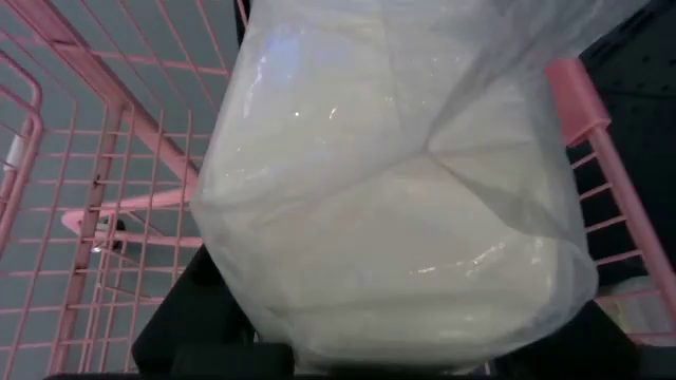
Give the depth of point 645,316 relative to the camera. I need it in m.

0.319 m

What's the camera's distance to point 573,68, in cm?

20.9 cm

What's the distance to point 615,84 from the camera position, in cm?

28.3 cm

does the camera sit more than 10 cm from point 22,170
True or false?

true

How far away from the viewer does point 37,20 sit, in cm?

24.9 cm

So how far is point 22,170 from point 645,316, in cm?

56.2 cm

